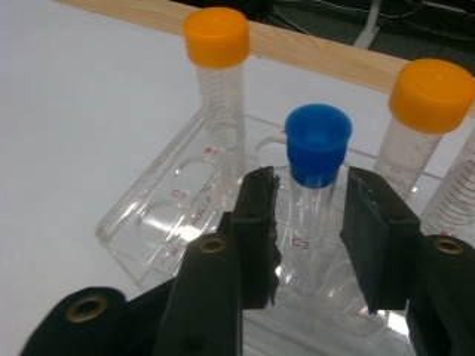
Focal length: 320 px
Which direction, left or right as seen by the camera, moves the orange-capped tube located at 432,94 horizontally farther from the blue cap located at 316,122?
right

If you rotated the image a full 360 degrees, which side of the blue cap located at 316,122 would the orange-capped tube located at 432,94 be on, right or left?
right

